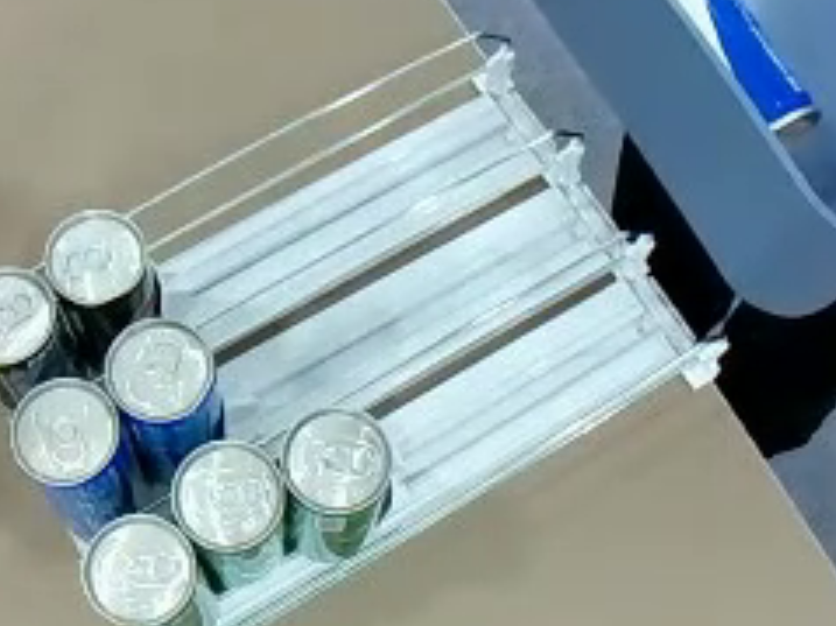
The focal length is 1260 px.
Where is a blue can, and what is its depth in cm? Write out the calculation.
Location: (68, 438)
Edge pixels: (36, 482), (119, 424)
Size in the image = √((119 − 36)² + (482 − 424)²) = 101 px
True size ≈ 4.7 cm
Distance = focal length × true size / size in the image = 1260 × 4.7 / 101 = 58.6 cm
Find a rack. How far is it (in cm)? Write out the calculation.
Location: (400, 257)
Edge pixels: (220, 162), (439, 520)
Size in the image = √((439 − 220)² + (520 − 162)²) = 420 px
True size ≈ 26.1 cm
Distance = focal length × true size / size in the image = 1260 × 26.1 / 420 = 78.3 cm
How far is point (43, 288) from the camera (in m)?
0.610
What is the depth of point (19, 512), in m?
0.701
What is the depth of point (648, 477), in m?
0.729
